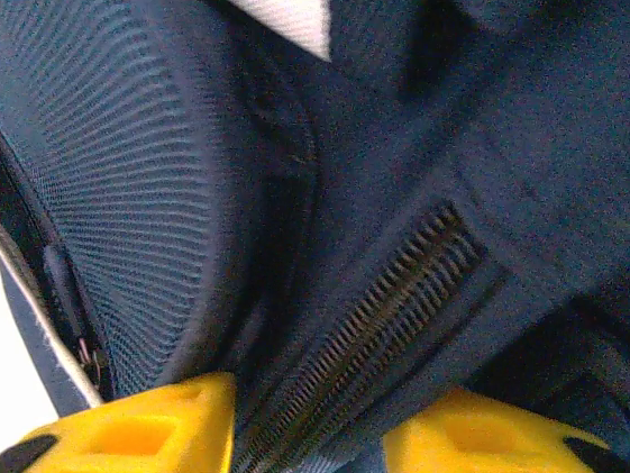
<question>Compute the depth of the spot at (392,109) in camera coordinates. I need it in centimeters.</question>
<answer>6.6 centimetres</answer>
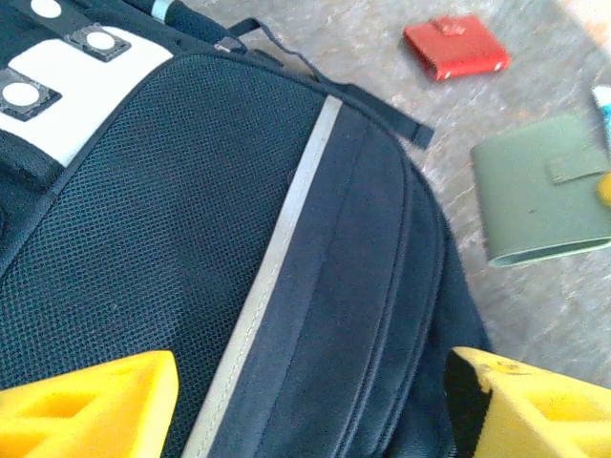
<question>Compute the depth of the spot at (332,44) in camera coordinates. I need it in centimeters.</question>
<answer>39.4 centimetres</answer>
